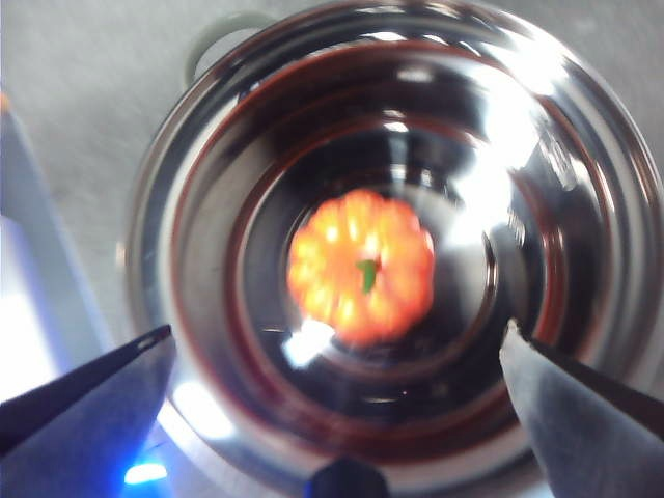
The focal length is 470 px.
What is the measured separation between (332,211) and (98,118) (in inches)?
9.66

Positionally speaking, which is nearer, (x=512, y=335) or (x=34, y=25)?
(x=512, y=335)

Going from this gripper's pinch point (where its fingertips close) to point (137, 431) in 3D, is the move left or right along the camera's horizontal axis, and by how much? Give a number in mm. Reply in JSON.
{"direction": "left", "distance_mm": 45}

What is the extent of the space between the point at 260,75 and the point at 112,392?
0.182m

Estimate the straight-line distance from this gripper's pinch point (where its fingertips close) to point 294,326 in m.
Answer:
0.146

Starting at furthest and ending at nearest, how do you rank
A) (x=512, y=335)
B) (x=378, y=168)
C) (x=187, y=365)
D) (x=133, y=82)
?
(x=133, y=82), (x=378, y=168), (x=187, y=365), (x=512, y=335)

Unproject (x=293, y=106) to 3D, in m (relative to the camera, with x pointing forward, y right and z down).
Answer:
(0.254, -0.026, -0.077)

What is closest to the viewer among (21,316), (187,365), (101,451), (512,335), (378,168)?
(101,451)

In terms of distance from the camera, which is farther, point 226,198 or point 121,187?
point 121,187

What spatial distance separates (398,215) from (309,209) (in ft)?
0.246

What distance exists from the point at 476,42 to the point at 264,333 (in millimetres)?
188

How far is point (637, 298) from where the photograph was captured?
0.185 m

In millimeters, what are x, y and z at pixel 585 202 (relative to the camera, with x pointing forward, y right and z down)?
(223, 116, -21)

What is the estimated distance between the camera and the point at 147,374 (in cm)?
10.6

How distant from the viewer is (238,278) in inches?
10.52

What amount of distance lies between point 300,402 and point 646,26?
0.375 meters

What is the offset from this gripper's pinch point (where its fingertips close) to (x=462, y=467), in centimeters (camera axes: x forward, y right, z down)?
(4.7, 4.7, 5.8)

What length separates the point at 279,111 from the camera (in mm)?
252

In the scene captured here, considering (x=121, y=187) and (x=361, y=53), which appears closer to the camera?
(x=361, y=53)

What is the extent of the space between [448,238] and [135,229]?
0.183m

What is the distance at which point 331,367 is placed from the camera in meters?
0.262

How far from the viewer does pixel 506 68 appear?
0.230 m

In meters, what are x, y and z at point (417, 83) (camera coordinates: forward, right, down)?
(0.254, 0.042, -0.089)

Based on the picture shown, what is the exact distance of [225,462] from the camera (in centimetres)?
18.2

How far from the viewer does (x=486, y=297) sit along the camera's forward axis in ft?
0.916

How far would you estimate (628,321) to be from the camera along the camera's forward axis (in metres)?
0.184

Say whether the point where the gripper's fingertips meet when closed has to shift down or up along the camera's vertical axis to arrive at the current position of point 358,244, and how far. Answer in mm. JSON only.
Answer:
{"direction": "up", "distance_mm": 28}
